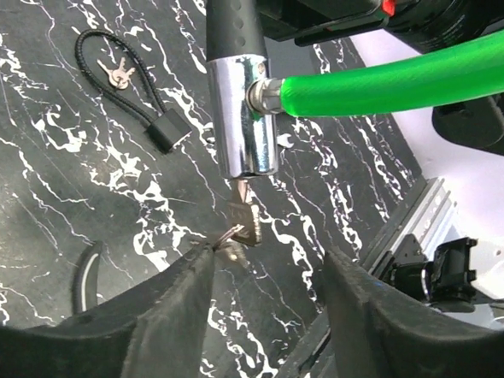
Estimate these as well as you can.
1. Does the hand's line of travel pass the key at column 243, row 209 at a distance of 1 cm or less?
no
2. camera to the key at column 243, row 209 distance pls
approx. 12.9 cm
